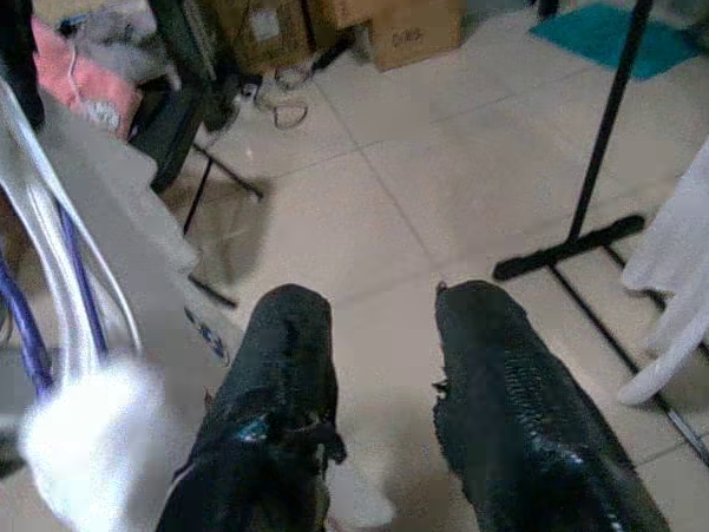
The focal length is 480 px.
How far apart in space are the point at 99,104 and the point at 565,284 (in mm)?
1040

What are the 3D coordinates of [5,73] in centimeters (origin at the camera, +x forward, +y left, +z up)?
(27.1, 20.0, 11.0)

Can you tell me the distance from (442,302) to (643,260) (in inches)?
38.59

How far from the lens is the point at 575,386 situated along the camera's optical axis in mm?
71

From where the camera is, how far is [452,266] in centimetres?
112.0

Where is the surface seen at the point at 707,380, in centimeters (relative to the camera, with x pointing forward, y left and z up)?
(86.8, -64.5, -21.0)

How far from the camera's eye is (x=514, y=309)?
0.08m

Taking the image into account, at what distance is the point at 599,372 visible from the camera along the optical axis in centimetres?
90.9

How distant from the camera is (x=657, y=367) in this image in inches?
31.19

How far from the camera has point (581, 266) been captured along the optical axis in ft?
3.49

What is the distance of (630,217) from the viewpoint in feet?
3.54

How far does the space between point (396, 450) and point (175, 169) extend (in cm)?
69.6

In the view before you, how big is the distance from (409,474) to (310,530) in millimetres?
862

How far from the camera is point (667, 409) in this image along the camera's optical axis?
849 mm

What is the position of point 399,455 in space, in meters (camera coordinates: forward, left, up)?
(0.874, -0.082, -0.350)

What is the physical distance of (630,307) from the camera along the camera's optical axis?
98.3 centimetres
